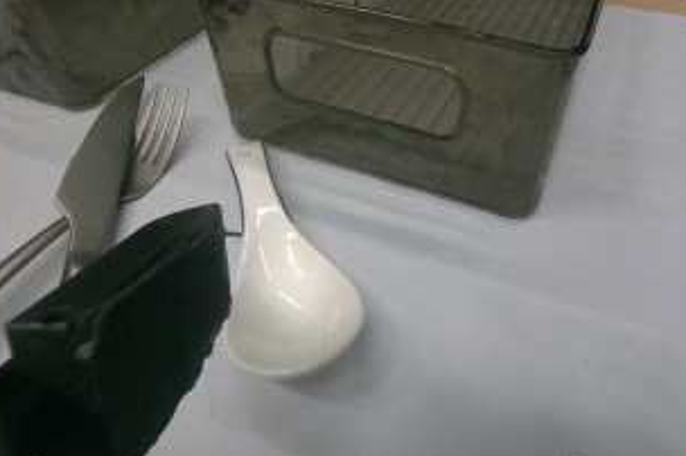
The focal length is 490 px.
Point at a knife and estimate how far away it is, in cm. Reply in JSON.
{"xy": [89, 188], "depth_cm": 19.8}
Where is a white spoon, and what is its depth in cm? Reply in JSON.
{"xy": [292, 326], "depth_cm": 15.5}
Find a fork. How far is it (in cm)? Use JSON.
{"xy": [163, 116], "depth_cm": 25.1}
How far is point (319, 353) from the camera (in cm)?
14.1
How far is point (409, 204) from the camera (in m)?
0.210
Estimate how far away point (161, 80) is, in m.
0.279
